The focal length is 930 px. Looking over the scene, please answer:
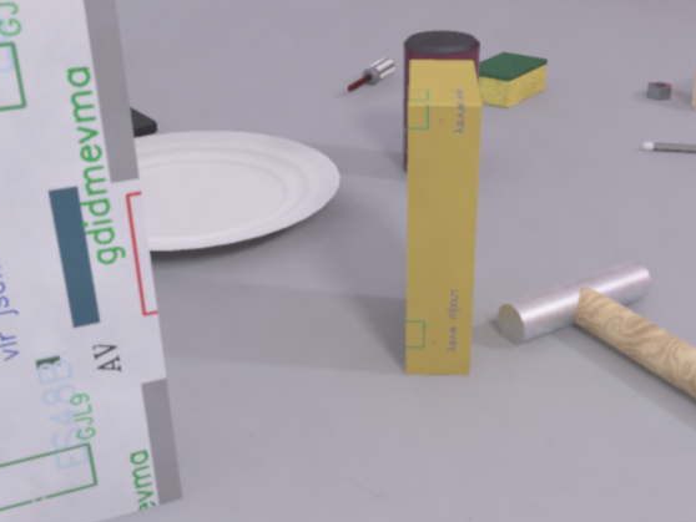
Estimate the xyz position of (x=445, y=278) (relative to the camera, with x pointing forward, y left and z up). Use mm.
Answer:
(531, -56, -10)

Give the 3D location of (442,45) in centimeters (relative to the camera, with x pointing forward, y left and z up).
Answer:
(78.3, -7.9, 18.1)

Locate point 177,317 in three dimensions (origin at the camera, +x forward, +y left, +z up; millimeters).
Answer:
(631, 114, -38)

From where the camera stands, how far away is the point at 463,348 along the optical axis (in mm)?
551

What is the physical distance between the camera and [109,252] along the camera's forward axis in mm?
399

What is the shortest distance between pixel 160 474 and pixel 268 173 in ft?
1.405

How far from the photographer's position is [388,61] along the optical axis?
44.27 inches

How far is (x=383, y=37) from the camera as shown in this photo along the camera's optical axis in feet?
4.316

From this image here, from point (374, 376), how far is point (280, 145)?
37.2cm

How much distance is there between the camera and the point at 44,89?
362 mm

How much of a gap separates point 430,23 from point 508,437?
0.997 meters

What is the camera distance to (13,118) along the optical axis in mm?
362

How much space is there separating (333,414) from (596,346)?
0.178 meters

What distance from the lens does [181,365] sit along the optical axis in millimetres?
578

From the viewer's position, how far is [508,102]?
1.016 meters

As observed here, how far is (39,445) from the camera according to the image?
0.425 m
